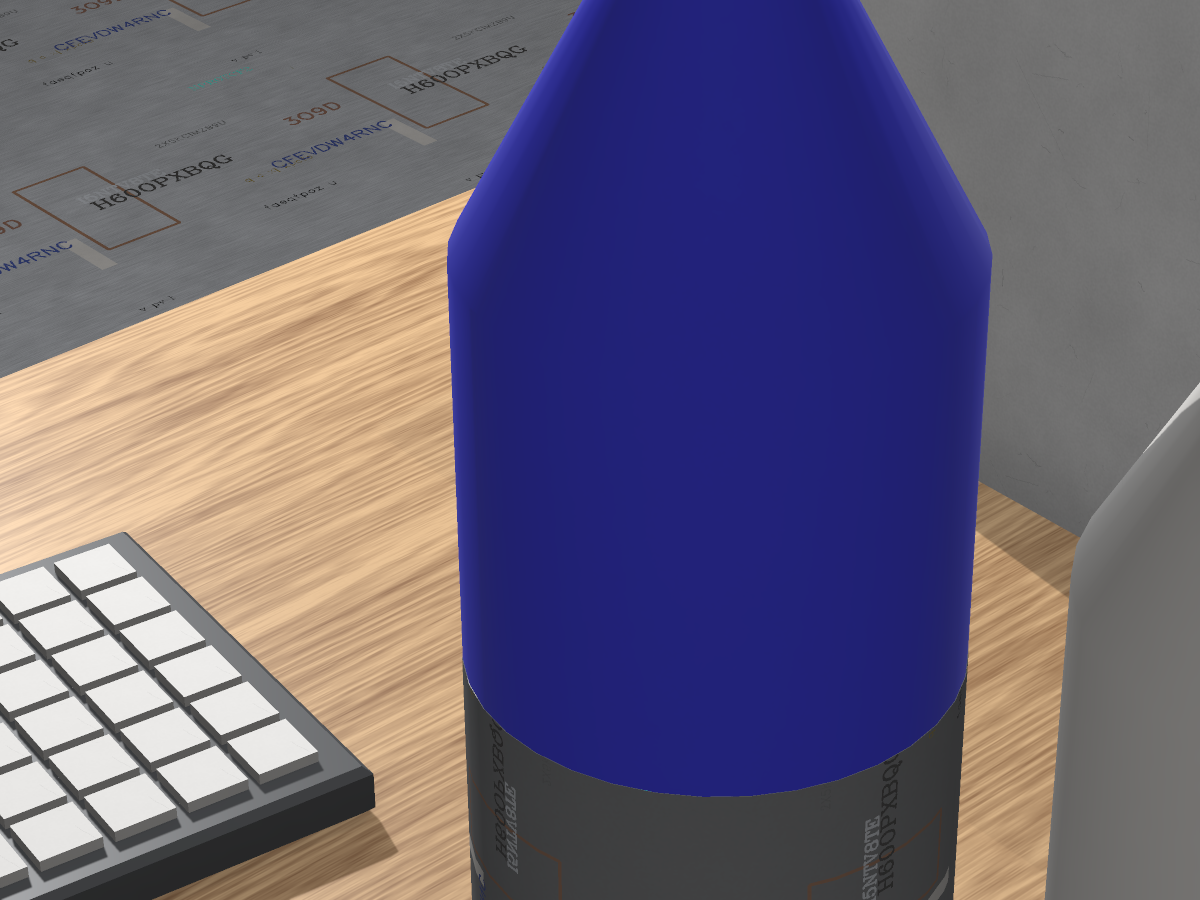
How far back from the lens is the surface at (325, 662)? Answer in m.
0.814
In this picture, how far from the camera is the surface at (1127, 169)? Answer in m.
0.797
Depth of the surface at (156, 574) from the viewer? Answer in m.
0.824
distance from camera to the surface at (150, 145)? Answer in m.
3.053
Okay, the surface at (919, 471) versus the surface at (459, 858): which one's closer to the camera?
surface at (919, 471)
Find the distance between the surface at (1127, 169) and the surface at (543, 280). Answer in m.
0.350
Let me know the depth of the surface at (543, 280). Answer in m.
0.481
